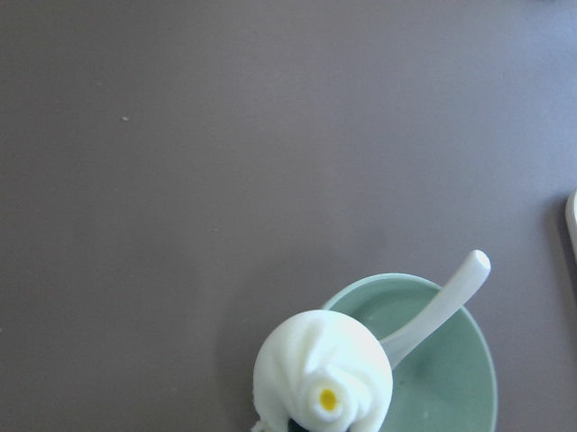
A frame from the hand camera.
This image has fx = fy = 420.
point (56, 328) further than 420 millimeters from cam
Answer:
no
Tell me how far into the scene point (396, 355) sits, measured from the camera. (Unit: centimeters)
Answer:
about 27.2 centimeters
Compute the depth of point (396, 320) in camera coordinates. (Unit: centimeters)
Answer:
about 28.5 centimeters
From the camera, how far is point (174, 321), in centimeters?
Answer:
about 25.8 centimeters
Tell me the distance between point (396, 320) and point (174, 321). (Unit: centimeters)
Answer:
about 14.6 centimeters
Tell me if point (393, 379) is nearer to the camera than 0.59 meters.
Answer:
yes
